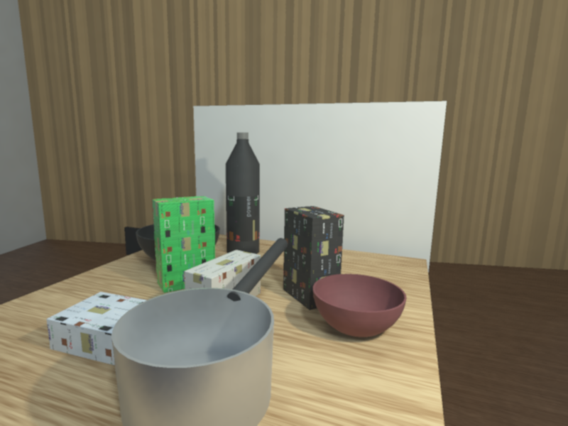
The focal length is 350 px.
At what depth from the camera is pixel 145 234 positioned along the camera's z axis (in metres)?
0.86

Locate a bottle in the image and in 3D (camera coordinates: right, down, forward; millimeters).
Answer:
[243, 197], at (-101, -38, 862)

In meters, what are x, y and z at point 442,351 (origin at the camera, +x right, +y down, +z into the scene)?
(0.762, 0.663, 1.672)

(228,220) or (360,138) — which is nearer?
(228,220)

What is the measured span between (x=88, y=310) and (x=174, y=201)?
0.24 m

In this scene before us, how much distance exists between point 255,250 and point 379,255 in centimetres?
32.9

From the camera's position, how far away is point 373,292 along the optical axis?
605mm

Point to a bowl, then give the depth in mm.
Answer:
[359, 299], 609 mm

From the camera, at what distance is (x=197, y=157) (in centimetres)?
113.5

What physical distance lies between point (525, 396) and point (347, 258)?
1.11 meters

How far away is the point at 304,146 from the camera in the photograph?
100.6 cm

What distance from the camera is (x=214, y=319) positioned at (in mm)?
472

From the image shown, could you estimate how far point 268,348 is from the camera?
0.36 metres

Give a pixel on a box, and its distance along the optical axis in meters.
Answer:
[311,250], 0.590 meters

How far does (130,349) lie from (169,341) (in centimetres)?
6.2

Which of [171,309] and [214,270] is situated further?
[214,270]

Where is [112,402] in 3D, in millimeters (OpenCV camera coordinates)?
(-192, 211, 389)

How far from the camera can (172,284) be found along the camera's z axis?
0.68 metres

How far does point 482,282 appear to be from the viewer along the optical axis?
2517 millimetres

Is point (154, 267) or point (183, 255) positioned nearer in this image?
point (183, 255)
